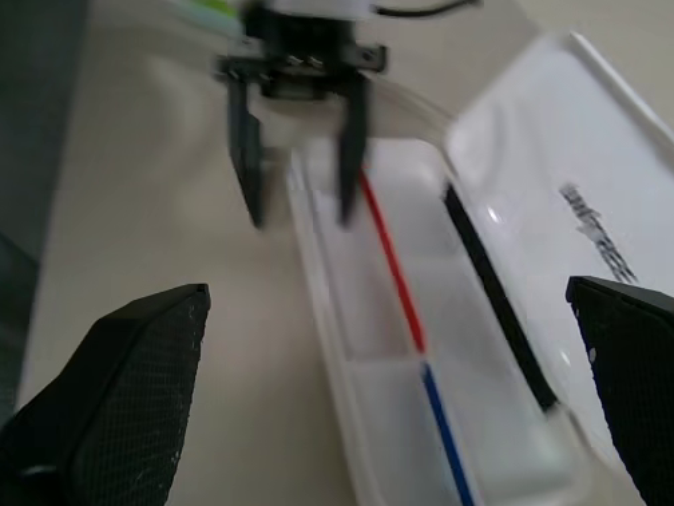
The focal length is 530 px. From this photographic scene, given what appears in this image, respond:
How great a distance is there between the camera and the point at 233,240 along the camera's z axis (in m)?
0.26

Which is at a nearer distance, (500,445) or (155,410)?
(155,410)

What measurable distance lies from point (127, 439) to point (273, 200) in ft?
0.73

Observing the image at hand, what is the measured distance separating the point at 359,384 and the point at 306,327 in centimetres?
3.5

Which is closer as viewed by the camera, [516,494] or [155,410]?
[155,410]

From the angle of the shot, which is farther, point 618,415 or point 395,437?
point 395,437

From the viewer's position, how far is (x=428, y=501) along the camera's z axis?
19.2 centimetres

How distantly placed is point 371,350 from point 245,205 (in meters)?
0.10

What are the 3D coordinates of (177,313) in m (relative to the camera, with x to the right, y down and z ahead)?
(-0.026, 0.010, 0.085)

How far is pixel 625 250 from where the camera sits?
231mm

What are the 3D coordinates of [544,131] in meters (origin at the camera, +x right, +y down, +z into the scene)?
(0.107, -0.062, 0.268)

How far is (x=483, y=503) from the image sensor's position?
0.19m

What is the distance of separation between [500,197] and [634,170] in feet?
0.23

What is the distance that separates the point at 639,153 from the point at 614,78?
3.8cm

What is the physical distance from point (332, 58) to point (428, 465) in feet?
0.61

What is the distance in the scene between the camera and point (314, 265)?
25.9 centimetres

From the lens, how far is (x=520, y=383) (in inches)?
9.10

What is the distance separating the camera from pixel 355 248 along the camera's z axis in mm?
269

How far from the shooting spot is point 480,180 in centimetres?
30.0

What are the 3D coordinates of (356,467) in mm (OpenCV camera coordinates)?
(7, 81, 197)

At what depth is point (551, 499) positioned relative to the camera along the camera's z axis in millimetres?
198
